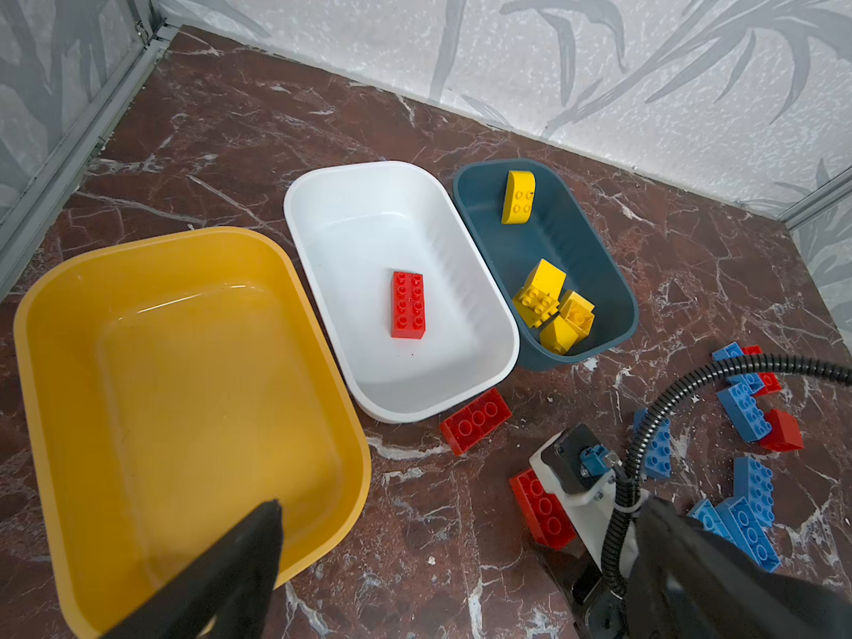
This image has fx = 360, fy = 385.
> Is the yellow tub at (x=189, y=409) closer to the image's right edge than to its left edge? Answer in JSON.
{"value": "no"}
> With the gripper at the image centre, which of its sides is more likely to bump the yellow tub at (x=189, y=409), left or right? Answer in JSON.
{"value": "left"}
